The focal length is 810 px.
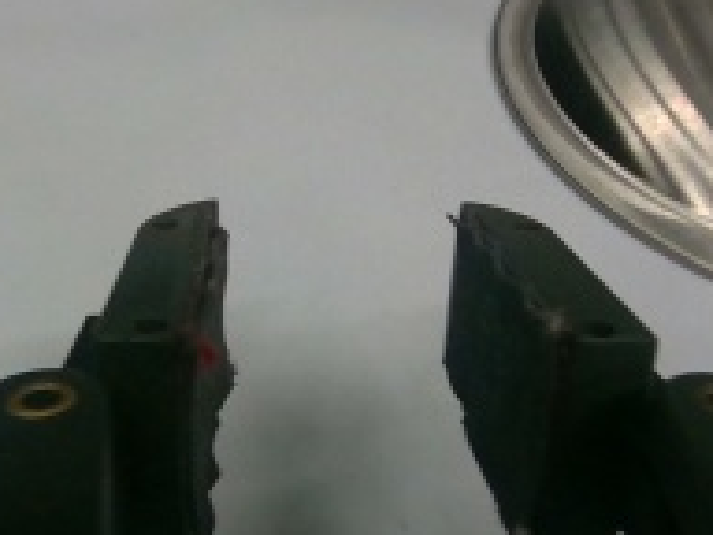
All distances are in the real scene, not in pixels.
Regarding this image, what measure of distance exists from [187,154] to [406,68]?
0.189 ft

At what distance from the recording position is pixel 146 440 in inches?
2.79

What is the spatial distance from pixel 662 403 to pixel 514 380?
0.015 metres

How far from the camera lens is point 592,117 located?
17.5cm

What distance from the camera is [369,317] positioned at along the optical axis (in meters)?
0.143

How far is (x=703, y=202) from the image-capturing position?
0.162 m

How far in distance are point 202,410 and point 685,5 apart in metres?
0.174

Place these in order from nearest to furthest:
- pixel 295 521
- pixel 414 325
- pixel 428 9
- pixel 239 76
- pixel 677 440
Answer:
pixel 677 440
pixel 295 521
pixel 414 325
pixel 239 76
pixel 428 9

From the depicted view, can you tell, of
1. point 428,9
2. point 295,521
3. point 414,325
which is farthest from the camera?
point 428,9

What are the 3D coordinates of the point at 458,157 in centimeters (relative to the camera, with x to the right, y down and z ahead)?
(2.1, -2.3, 17.2)

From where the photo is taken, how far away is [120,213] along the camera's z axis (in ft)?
0.500

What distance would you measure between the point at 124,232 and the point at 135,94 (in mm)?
42

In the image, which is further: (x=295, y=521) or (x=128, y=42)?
(x=128, y=42)

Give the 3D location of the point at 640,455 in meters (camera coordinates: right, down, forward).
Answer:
(0.023, 0.016, 0.070)

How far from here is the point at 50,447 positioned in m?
0.061

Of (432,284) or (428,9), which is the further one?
(428,9)

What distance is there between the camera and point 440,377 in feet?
0.448

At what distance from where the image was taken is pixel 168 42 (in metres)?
0.189

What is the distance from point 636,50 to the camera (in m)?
0.190

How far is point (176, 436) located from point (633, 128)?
5.24 inches

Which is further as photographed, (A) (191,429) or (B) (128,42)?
(B) (128,42)

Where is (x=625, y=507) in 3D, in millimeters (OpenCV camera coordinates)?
(23, 21, 73)

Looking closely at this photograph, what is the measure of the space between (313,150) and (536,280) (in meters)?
0.095
